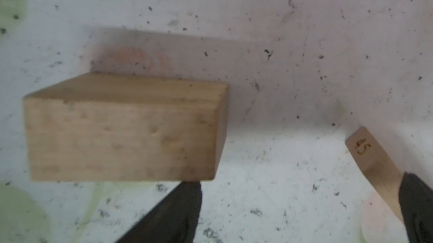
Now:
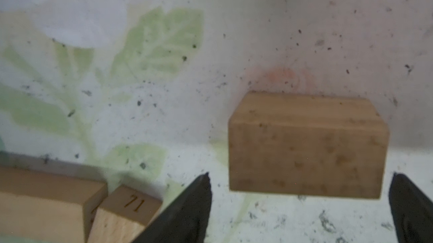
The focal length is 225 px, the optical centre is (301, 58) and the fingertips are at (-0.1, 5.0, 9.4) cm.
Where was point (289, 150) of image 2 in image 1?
[103, 131]
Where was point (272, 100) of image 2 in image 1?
[107, 80]
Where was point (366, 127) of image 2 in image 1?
[193, 105]
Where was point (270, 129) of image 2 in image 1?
[77, 106]
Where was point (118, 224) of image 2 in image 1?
out of view
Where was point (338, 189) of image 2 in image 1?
[166, 172]
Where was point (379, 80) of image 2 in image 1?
[239, 64]
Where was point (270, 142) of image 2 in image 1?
[79, 121]
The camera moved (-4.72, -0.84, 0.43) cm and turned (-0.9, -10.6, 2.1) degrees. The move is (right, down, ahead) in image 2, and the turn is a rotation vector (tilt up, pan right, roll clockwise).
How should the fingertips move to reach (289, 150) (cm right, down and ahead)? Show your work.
Match in image 1: (103, 131)
Lens distortion: small
With the camera's turn undone = (103, 131) rotated by (0.9, 10.6, -2.1) degrees = (170, 124)
Shift in x = 170 − 289 = -119 px
Pixels from centre = 170 − 301 = -131 px
Depth = (focal length × move right − pixels from centre × move ahead) / shift = (225 × (-4.72) − (-131) × 0.43) / (-119) = (-1062 − (-56.33)) / (-119) = -1005.67 / (-119) = 8.5 cm
Right of the camera ≈ -0.5 cm
Down from the camera ≈ 3.2 cm
Offset = (right, down, depth) − fingertips = (-0.5, 3.2, 8.5) − (-0.1, 5.0, 9.4) = (-0.4, -1.8, -0.9) cm
Would closing now pinch that exact spot? no
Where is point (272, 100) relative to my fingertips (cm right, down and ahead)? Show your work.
Match in image 1: (107, 80)
Lens distortion: small
With the camera's turn undone = (107, 80) rotated by (0.9, 10.6, -2.1) degrees = (171, 79)
Shift in x = 171 − 272 = -101 px
Pixels from centre = 171 − 301 = -130 px
Depth = (focal length × move right − pixels from centre × move ahead) / shift = (225 × (-4.72) − (-130) × 0.43) / (-101) = (-1062 − (-55.9)) / (-101) = -1006.1 / (-101) = 10.0 cm
Right of the camera = (x − centre x) × depth / focal length = (272 − 301) × 10.0 / 225 = -1.3 cm
Down from the camera = (y − centre y) × depth / focal length = (100 − 58) × 10.0 / 225 = 1.9 cm
Offset = (right, down, depth) − fingertips = (-1.3, 1.9, 10.0) − (-0.1, 5.0, 9.4) = (-1.2, -3.1, 0.6) cm
Would closing now pinch that exact spot? no
